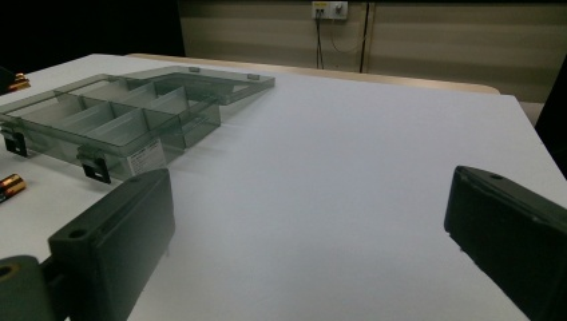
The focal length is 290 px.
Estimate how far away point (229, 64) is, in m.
0.623
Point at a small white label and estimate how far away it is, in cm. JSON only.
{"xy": [146, 159], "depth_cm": 24.4}
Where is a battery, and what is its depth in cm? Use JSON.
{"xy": [15, 183], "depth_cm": 24.3}
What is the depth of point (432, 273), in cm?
17.1
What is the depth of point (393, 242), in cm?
19.1
